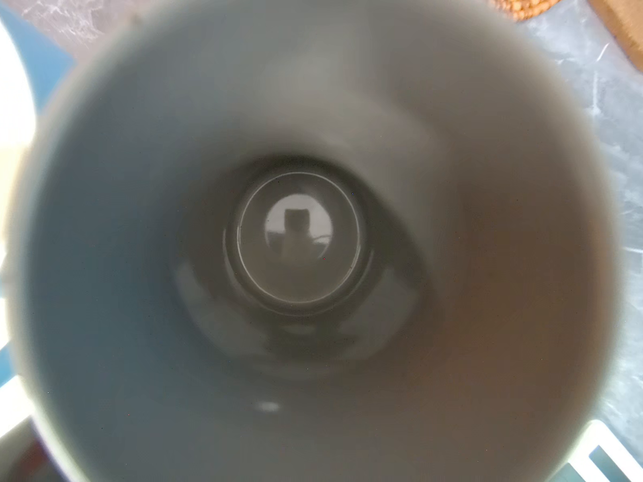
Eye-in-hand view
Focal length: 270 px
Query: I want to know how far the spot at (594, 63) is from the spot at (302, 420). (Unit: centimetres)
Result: About 25.8 cm apart.
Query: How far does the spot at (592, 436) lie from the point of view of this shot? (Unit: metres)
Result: The camera is 0.190 m from the spot at (592, 436).
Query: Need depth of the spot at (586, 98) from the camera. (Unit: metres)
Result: I'd say 0.187 m.
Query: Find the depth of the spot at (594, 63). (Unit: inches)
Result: I'd estimate 7.3 in.
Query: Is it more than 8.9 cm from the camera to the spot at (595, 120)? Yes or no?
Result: Yes.
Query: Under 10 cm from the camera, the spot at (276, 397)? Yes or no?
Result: Yes.
